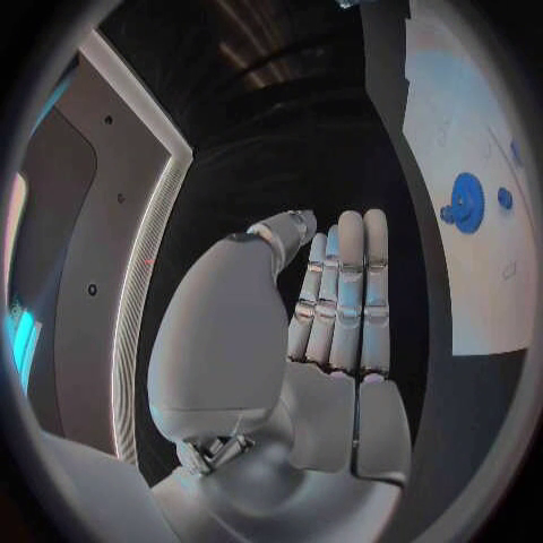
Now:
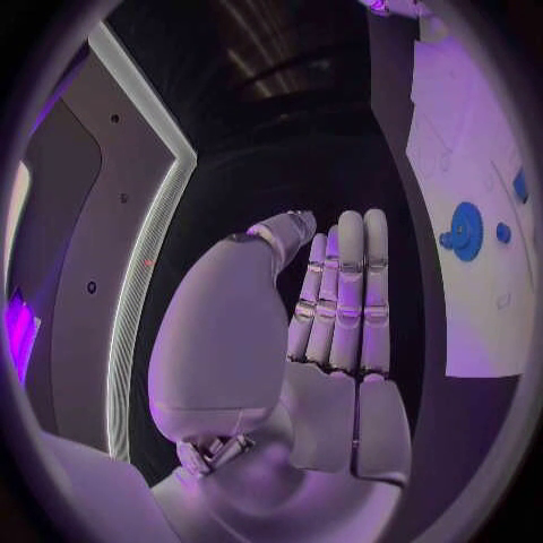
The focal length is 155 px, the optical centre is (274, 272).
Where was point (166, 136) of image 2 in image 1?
[161, 133]
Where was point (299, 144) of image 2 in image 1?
[295, 133]
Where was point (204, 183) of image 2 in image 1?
[200, 178]
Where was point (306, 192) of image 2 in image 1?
[303, 181]
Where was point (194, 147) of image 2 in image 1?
[189, 142]
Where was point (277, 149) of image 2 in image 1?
[273, 140]
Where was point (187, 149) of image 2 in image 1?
[182, 145]
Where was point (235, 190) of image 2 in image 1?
[233, 183]
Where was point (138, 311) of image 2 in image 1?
[139, 311]
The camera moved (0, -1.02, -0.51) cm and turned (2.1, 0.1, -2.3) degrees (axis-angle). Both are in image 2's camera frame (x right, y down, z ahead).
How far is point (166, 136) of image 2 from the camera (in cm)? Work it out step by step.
Same point in image 1: (161, 133)
Lens distortion: too large to triangulate
Estimated depth ≈ 92.2 cm
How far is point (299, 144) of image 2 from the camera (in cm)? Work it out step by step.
Same point in image 1: (295, 133)
Lens distortion: too large to triangulate
Estimated depth ≈ 79.2 cm
